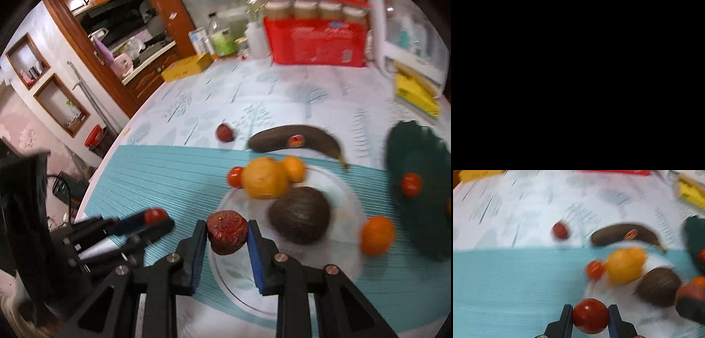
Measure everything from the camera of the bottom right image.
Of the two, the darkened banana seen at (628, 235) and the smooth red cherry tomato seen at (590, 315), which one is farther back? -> darkened banana
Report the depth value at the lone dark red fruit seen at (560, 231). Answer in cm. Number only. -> 25.6
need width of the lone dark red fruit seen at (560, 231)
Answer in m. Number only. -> 0.027
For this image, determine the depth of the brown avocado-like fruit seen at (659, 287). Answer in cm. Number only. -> 19.3
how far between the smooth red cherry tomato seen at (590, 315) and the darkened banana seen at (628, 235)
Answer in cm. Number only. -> 19.8
